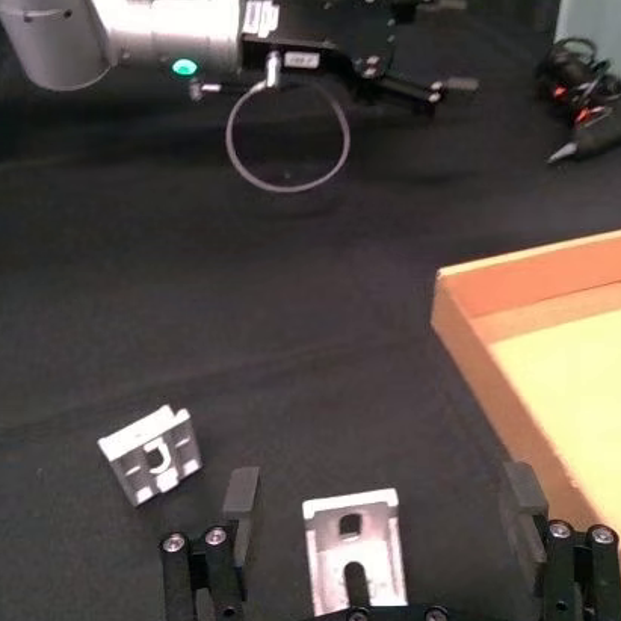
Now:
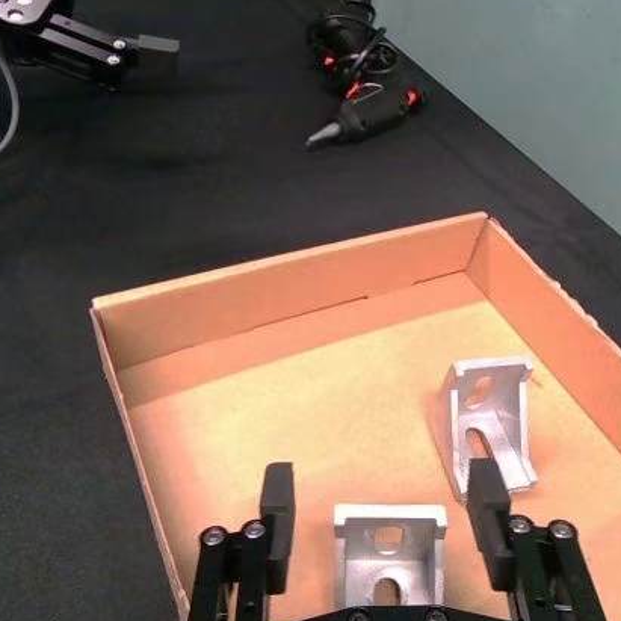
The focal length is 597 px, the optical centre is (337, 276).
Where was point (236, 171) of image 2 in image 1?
[493, 184]
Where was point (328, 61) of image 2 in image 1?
[559, 91]
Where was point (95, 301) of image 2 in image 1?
[441, 270]
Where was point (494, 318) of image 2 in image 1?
out of view
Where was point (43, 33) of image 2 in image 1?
[383, 82]
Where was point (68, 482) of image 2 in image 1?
[429, 397]
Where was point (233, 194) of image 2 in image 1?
[495, 202]
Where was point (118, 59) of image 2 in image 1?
[436, 98]
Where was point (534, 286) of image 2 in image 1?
out of view
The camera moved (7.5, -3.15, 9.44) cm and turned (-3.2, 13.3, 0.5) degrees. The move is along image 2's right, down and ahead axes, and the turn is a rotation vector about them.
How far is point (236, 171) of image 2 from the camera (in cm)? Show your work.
Match in image 1: (493, 184)
Lens distortion: small
With the camera's turn undone = (493, 184) rotated by (3.2, -13.3, -0.5) degrees = (351, 152)
Shift in x = 351 - 236 = 115 px
Pixels from centre = 351 - 337 = 14 px
Depth = (focal length * move right - pixels from centre * move ahead) / shift = (597 * 7.5 - 14 * 9.44) / 115 = (4477.5 - 132.16) / 115 = 4345.34 / 115 = 37.8 cm
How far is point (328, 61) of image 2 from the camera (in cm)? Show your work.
Match in image 1: (559, 91)
Lens distortion: small
With the camera's turn undone = (559, 91) rotated by (3.2, -13.3, -0.5) degrees = (412, 64)
Shift in x = 412 - 328 = 84 px
Pixels from centre = 412 - 337 = 75 px
Depth = (focal length * move right - pixels from centre * move ahead) / shift = (597 * 7.5 - 75 * 9.44) / 84 = (4477.5 - 708) / 84 = 3769.5 / 84 = 44.9 cm
